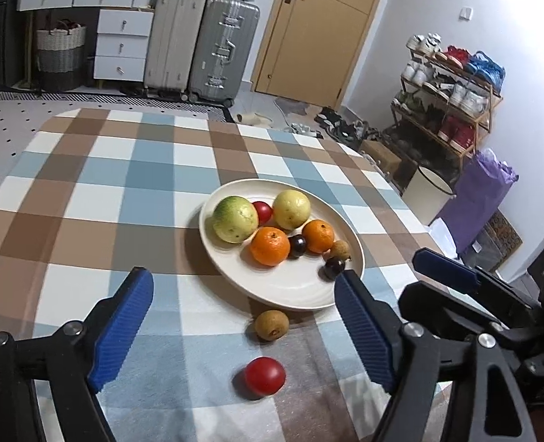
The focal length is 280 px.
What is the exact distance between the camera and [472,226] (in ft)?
4.021

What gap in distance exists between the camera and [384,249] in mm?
405

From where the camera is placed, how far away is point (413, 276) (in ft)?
1.242

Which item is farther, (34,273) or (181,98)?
(181,98)

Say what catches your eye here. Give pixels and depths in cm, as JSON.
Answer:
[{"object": "checked tablecloth", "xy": [77, 202], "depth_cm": 26.9}]

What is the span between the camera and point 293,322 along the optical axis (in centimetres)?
26.3

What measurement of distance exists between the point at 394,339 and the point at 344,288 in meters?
0.038

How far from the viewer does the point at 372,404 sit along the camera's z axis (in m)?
0.215

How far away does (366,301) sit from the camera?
0.320ft

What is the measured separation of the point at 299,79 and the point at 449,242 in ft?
6.198

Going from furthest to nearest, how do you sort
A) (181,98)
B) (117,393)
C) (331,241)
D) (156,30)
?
(181,98) → (156,30) → (331,241) → (117,393)

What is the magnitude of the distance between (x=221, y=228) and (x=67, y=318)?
6.84 inches

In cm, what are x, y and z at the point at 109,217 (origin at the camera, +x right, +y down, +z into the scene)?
(-18.0, -0.1, 27.5)

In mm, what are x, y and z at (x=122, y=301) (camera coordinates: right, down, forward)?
(-52, 30, 88)

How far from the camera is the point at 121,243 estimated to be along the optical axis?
0.258 metres

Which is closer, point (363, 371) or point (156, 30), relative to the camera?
point (363, 371)

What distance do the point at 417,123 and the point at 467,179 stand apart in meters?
0.507

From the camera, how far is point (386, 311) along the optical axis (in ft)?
0.299
